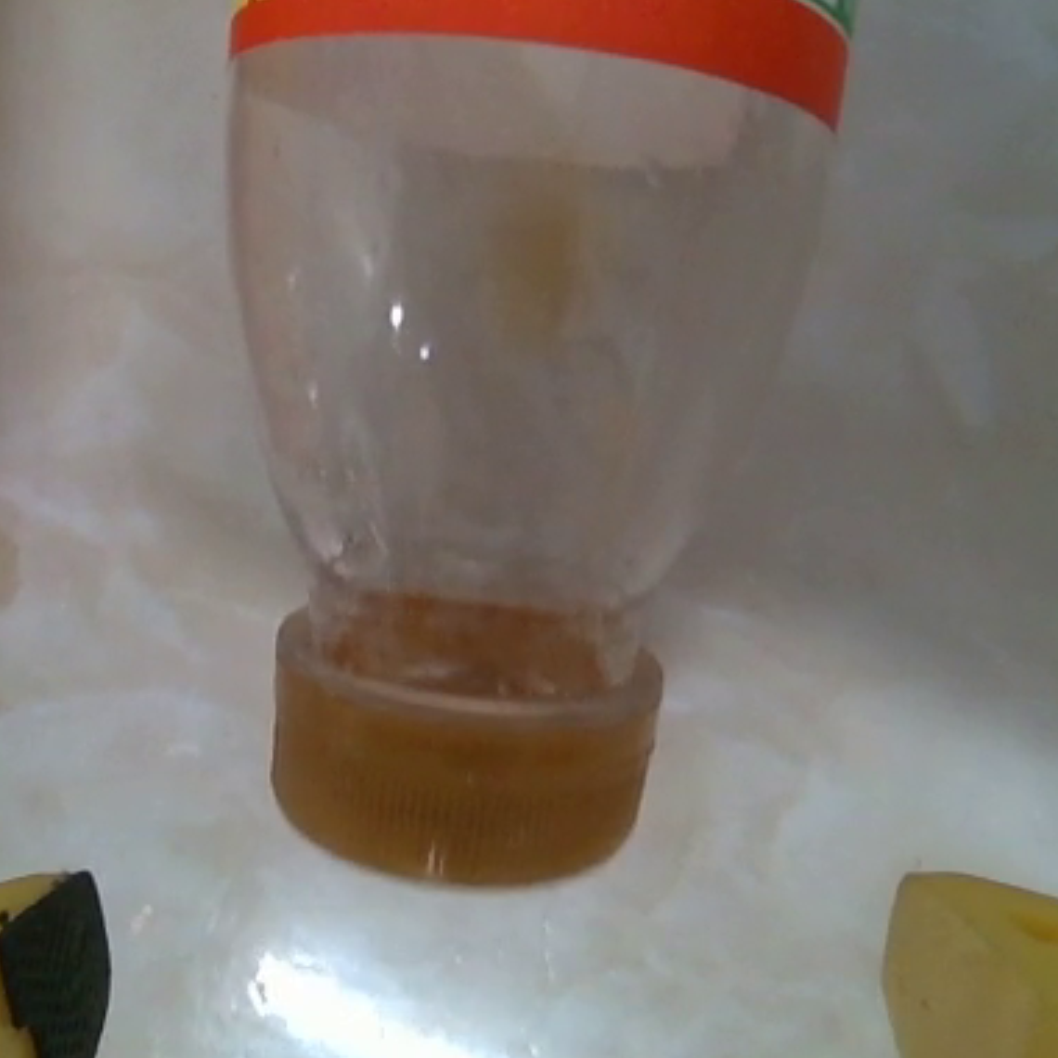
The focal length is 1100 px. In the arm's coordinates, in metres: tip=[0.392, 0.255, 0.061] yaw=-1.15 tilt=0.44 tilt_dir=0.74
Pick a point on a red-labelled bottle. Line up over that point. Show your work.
Red-labelled bottle: at (527, 391)
Going straight down, the gripper lands at: (505, 898)
Offset right in the picture ≈ 0.003 m
Offset up in the picture ≈ 0.046 m
Picture right, in the arm's axes = (cos(yaw), sin(yaw)) = (cos(-1.15), sin(-1.15)) = (0.408, -0.913)
Picture up, in the arm's axes = (-sin(yaw), cos(yaw)) = (0.913, 0.408)
Move = offset right * picture right + offset up * picture up = 0.003 * (0.408, -0.913) + 0.046 * (0.913, 0.408) = (0.043, 0.016) m
New position = tip + move = (0.392, 0.255) + (0.043, 0.016) = (0.435, 0.271) m
Distance to move = sqrt(0.043^2 + 0.016^2) = 0.046 m
Lined up already (within 0.02 m)? 0.046 >= 0.02, so no
